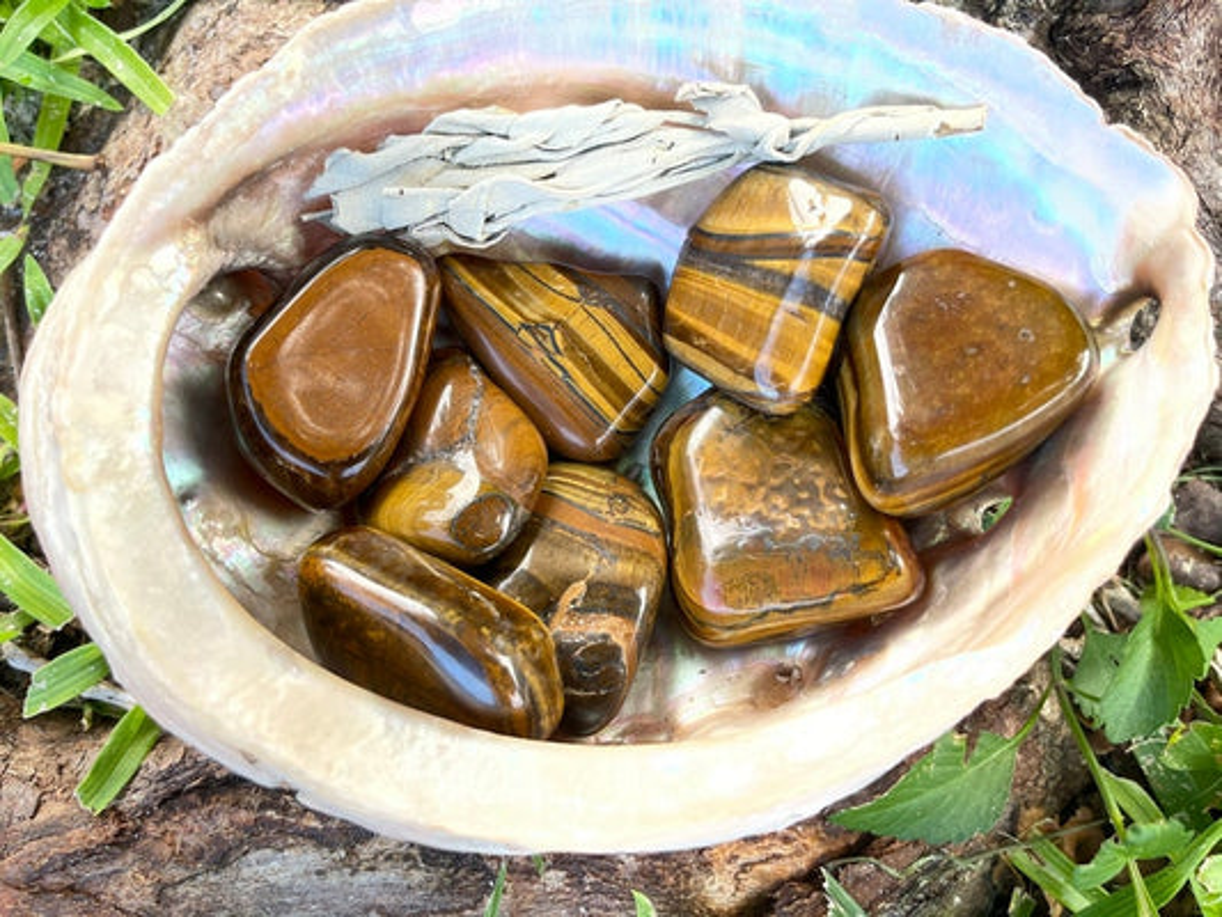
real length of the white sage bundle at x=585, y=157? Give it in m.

The estimate for the length of the white sage bundle at x=585, y=157 is 0.08 m.

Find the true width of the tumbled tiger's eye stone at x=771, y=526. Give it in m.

The width across the tumbled tiger's eye stone at x=771, y=526 works out to 0.03 m.

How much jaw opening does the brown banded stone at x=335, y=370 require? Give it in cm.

To fit around the brown banded stone at x=335, y=370, the fingers should spread 2 cm.

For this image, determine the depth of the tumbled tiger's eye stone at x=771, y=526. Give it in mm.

Measured from the camera, the tumbled tiger's eye stone at x=771, y=526 is 212 mm away.

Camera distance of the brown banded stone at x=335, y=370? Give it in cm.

From where the picture was taken, the brown banded stone at x=335, y=370 is about 20 cm away.

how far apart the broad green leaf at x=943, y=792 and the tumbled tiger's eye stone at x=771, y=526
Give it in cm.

The real-world distance between the broad green leaf at x=943, y=792 and the tumbled tiger's eye stone at x=771, y=526 is approximately 4 cm.

